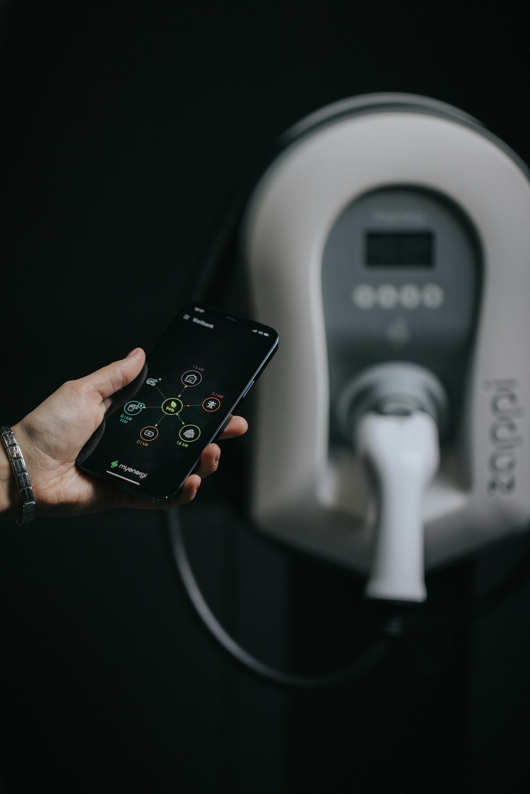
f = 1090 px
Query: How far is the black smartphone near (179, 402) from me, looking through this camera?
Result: Roughly 75.6cm from the viewpoint.
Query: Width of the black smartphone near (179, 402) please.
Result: Roughly 6.8cm.
